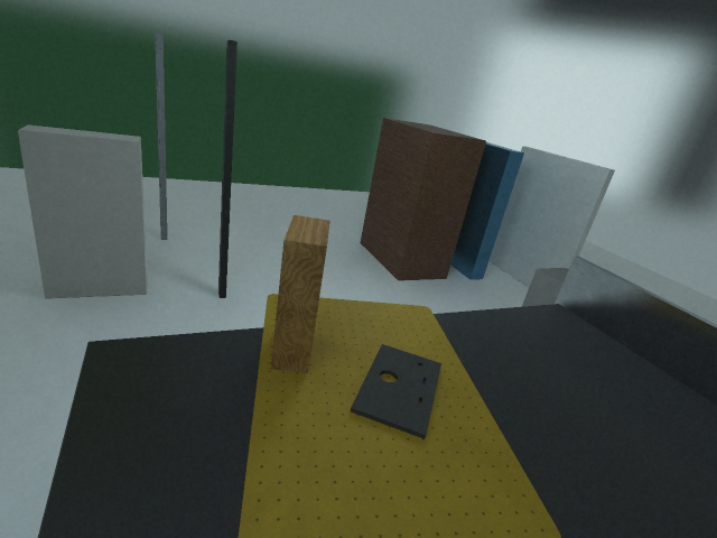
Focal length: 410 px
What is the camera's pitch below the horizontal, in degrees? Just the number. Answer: 24
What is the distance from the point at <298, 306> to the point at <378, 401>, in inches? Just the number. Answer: 8
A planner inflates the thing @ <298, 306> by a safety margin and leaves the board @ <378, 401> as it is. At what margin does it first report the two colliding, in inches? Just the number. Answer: 4
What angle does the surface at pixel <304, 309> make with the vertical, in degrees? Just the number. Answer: 0
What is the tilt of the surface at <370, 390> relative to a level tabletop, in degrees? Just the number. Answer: 0
